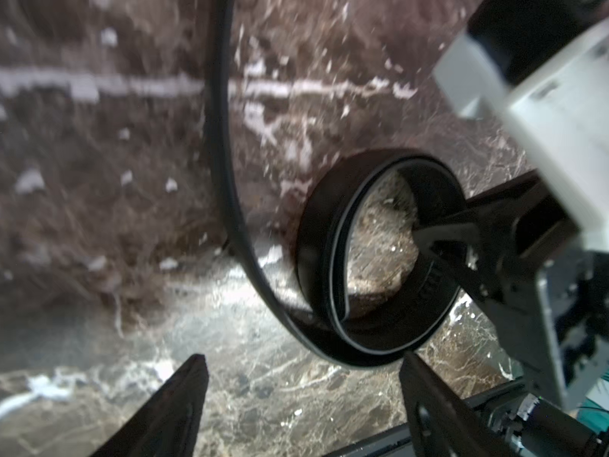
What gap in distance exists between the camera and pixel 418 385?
0.09 meters

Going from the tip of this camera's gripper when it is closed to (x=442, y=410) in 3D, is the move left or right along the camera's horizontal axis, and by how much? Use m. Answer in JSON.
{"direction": "right", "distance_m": 0.038}

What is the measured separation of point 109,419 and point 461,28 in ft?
0.93

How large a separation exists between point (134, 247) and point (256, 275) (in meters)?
0.05

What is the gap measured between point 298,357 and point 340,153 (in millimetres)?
117

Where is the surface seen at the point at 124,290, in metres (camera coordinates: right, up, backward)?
(-0.076, -0.024, -0.109)

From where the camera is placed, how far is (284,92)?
0.12 meters

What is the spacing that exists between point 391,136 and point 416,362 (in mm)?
119

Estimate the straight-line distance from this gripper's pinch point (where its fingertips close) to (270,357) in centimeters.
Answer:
6.1

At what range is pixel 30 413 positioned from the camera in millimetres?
104

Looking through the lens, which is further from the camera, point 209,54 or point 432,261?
point 432,261

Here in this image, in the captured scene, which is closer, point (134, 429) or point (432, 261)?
point (134, 429)

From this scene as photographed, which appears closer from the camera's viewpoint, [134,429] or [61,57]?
[134,429]

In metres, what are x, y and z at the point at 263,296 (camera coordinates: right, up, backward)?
(-0.021, -0.033, -0.135)

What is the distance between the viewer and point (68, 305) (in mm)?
102

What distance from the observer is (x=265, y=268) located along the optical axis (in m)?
0.14

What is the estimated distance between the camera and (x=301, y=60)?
0.406 ft

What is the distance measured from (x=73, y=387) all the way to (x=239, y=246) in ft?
0.28

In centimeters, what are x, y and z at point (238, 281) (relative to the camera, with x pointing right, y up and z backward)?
(-3.4, -2.5, -13.2)

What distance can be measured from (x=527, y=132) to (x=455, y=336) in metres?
0.20

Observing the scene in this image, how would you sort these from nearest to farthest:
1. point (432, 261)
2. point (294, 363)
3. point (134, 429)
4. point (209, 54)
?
point (134, 429), point (209, 54), point (294, 363), point (432, 261)

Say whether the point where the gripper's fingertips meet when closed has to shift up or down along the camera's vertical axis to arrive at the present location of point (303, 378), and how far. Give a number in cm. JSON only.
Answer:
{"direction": "down", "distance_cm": 4.0}

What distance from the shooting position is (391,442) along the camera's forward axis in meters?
0.22

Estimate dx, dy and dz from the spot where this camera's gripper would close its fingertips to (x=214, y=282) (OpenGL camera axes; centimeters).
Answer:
(-4.3, 2.4, -3.0)

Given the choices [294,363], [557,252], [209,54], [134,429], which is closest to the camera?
[134,429]

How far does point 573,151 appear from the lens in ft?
0.28

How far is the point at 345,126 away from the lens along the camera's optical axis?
142 mm
